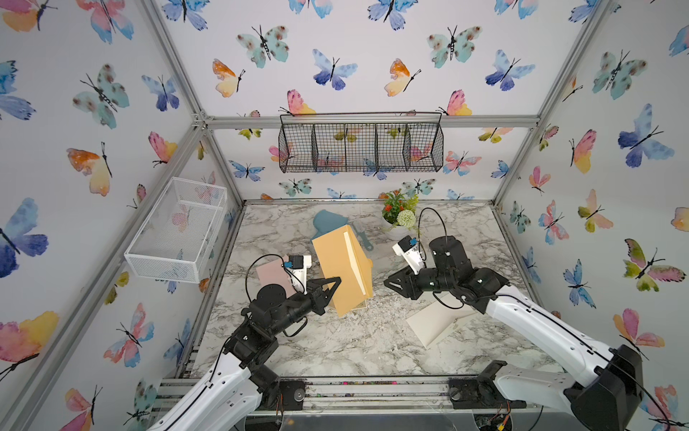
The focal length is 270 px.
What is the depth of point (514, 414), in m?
0.729
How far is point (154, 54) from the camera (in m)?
0.763
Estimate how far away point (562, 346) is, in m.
0.438
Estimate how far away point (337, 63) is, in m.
0.839
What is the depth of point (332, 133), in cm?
97.2
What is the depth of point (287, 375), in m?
0.794
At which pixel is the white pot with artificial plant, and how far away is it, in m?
(399, 218), 0.966 m
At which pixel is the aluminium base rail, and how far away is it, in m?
(333, 395), 0.767 m
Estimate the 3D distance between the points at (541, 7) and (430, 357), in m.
1.028
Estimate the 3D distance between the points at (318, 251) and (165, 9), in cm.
77.0
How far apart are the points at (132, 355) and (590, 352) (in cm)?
98.0
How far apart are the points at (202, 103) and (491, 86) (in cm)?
97.4
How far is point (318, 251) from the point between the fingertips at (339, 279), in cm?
10.0
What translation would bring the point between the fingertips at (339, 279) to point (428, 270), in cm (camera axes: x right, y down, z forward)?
21.9, -3.2, -5.4
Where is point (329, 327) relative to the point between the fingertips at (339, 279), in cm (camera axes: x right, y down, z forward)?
-4.3, 18.9, 17.4
